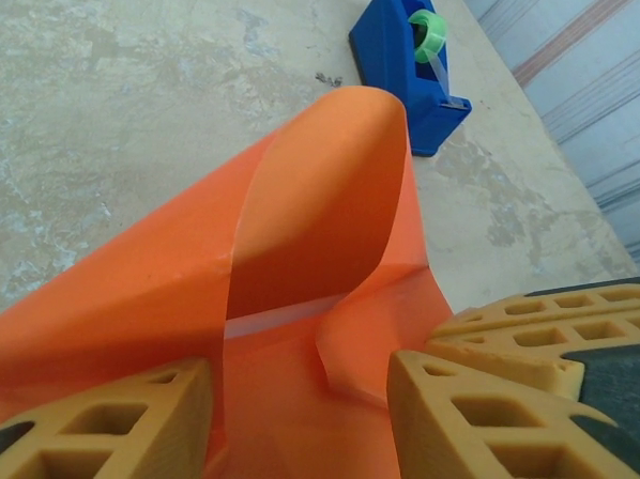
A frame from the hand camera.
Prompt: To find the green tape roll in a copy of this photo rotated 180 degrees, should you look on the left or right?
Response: left

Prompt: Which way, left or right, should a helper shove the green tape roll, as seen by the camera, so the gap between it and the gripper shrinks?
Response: left

